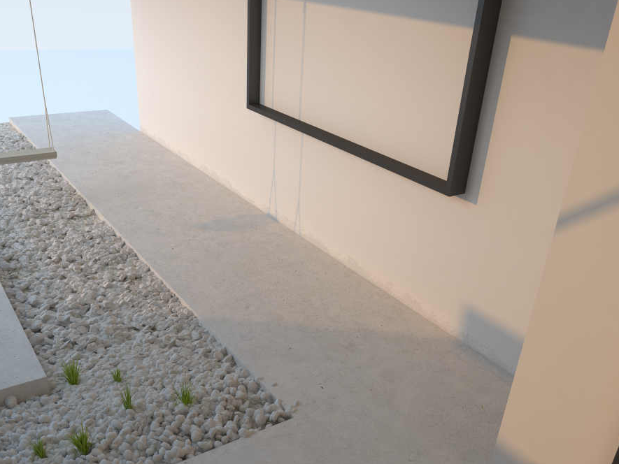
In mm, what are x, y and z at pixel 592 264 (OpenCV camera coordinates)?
(724, 84, 1595)

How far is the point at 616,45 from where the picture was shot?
147 cm

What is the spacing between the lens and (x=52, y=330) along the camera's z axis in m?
3.04

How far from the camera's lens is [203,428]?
2.48 meters

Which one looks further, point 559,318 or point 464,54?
point 464,54

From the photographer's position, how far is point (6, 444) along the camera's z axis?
2335mm

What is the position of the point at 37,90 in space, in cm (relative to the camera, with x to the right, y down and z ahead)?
(-490, -253, 1139)

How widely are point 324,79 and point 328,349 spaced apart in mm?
1634

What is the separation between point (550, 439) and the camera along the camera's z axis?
5.85ft

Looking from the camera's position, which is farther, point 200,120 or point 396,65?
point 200,120

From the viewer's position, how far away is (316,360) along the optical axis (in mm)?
2947

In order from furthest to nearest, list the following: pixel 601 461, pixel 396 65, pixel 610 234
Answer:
pixel 396 65 → pixel 601 461 → pixel 610 234

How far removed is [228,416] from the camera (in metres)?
2.56

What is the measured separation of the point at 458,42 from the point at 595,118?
4.79 ft

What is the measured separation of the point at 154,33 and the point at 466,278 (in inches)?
158

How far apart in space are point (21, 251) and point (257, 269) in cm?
152

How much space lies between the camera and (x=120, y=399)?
2595 millimetres

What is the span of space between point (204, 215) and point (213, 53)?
1285mm

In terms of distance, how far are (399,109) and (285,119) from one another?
981 mm

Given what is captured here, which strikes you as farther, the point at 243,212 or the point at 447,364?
the point at 243,212

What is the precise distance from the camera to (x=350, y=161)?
3703 millimetres

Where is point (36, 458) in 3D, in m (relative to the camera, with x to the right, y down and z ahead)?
(-1.05, 0.86, 2.27)

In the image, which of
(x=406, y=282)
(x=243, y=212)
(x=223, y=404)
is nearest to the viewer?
(x=223, y=404)
